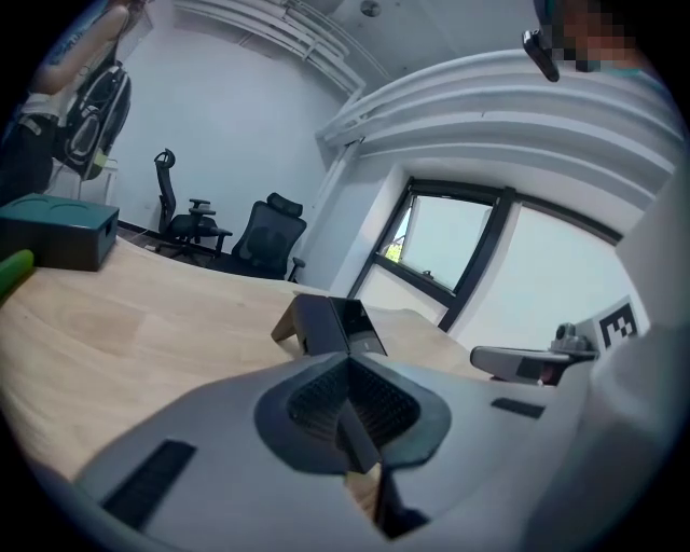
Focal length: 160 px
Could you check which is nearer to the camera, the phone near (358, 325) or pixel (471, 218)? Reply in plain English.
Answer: I'd say the phone near (358, 325).
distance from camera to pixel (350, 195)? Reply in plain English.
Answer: I'd say 1.60 m.
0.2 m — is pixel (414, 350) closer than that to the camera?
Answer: No
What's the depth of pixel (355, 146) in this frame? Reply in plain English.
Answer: Depth: 1.50 m.
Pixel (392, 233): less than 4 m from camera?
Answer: Yes
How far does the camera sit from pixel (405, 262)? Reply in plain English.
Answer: Roughly 1.59 m.
